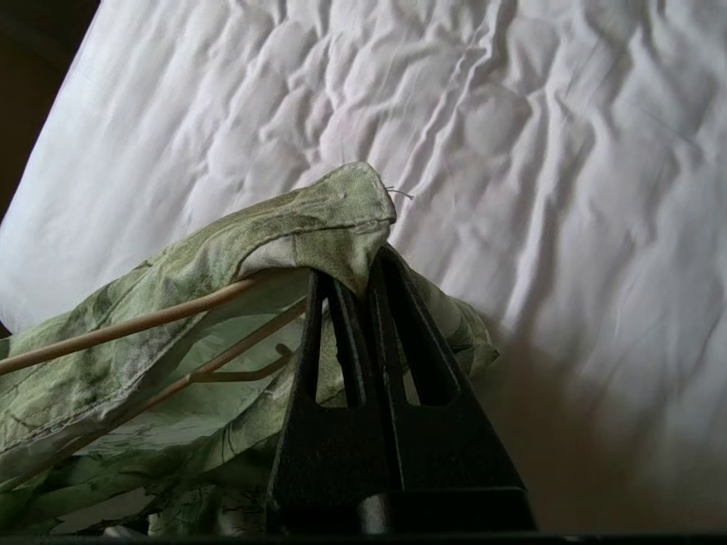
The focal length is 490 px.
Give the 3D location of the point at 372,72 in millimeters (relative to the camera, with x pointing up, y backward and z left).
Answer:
(202, -493, -7)

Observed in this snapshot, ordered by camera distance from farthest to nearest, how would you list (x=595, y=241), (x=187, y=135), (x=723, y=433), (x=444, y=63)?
(x=187, y=135), (x=444, y=63), (x=595, y=241), (x=723, y=433)

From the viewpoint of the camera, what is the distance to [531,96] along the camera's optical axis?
437 mm

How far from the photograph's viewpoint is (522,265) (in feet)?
1.37

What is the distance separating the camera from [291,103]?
0.53 meters

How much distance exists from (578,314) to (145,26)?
0.62 m

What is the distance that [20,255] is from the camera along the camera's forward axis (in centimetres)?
64.5

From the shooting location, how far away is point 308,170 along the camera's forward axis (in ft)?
1.66

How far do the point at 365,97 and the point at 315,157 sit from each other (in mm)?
78

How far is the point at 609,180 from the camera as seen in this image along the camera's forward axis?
0.40 meters

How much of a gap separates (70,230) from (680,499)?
69.6cm

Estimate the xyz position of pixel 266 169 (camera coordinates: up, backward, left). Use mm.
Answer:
(111, -523, 107)

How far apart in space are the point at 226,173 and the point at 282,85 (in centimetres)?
11.6

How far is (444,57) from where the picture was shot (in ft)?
1.53

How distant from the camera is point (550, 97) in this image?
0.43m

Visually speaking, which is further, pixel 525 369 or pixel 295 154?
pixel 295 154

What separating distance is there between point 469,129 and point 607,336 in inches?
8.22

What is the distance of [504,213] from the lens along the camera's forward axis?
42.8cm

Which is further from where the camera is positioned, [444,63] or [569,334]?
[444,63]

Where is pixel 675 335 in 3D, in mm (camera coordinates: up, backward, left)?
(-45, -367, -222)

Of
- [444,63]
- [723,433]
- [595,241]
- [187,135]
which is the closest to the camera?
[723,433]

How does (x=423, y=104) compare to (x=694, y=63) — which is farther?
(x=423, y=104)

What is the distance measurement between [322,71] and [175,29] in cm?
23.4
